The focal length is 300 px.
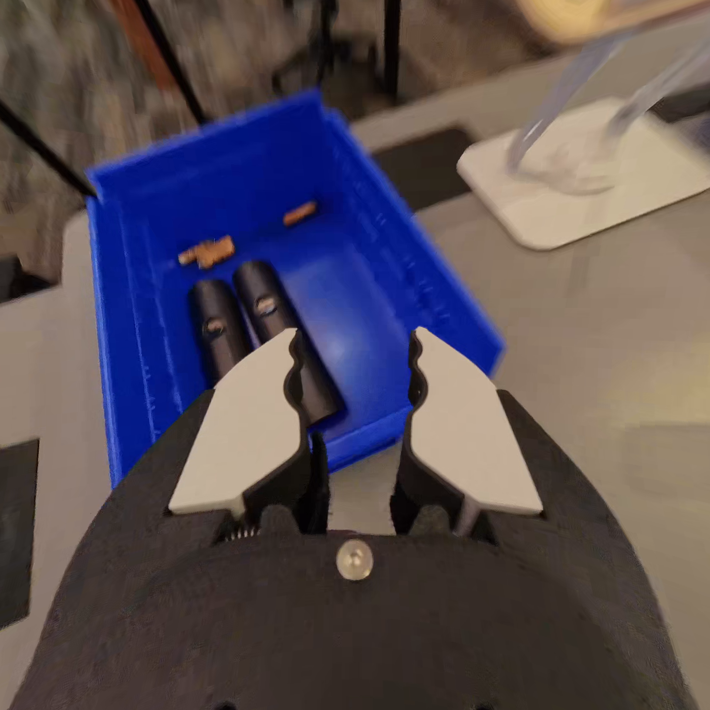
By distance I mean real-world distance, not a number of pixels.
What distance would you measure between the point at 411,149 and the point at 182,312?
13.12 inches

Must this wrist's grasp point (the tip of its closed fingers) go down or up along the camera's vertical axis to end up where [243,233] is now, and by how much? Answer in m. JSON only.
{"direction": "up", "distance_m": 0.129}

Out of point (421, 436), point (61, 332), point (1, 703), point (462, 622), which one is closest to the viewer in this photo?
point (462, 622)

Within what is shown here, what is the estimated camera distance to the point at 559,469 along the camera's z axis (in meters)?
0.07

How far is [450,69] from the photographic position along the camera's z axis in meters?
1.72

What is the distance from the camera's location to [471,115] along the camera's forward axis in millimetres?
391

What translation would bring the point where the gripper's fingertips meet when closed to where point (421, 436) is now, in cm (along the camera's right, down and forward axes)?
(1.6, 3.1, -6.8)

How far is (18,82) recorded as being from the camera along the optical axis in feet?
6.83

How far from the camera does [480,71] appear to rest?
1.68m

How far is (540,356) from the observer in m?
0.26

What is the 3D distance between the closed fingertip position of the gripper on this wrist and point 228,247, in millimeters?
250

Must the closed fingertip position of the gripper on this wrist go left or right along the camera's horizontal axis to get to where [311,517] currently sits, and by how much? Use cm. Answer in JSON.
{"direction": "left", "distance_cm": 3.1}

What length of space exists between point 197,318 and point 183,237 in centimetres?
10.8

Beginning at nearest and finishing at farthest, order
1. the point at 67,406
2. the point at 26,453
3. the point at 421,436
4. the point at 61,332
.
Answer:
1. the point at 421,436
2. the point at 26,453
3. the point at 67,406
4. the point at 61,332

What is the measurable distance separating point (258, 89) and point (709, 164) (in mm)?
2252

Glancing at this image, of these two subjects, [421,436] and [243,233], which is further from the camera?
[243,233]

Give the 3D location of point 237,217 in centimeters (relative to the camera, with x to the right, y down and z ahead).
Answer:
(-12.9, -15.1, 32.6)

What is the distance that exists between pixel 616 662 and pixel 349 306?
10.69 inches

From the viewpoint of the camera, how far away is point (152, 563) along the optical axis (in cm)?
5.2

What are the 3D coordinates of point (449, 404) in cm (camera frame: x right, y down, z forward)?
(2.7, 1.4, 8.5)

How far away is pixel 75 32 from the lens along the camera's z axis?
232.1cm

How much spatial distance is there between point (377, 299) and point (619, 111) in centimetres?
35.2

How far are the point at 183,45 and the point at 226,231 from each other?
9.526 feet

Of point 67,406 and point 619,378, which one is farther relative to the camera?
point 67,406

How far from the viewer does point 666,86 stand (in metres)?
0.29

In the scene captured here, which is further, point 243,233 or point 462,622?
point 243,233

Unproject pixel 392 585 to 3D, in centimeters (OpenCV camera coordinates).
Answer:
(0.6, 3.6, 4.6)
